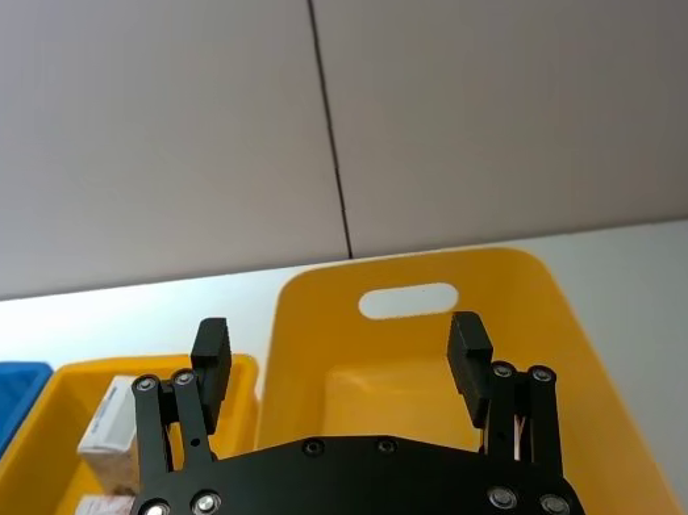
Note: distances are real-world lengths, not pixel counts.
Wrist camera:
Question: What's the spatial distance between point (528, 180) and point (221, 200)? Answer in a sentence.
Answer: In the real scene, point (528, 180) and point (221, 200) are separated by 12.9 inches, point to point.

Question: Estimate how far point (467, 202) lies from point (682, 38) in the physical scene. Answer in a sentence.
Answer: Point (682, 38) and point (467, 202) sit about 9.0 inches from each other.

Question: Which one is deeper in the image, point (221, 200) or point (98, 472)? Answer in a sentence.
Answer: Of point (98, 472) and point (221, 200), the more distant from the viewpoint is point (221, 200).

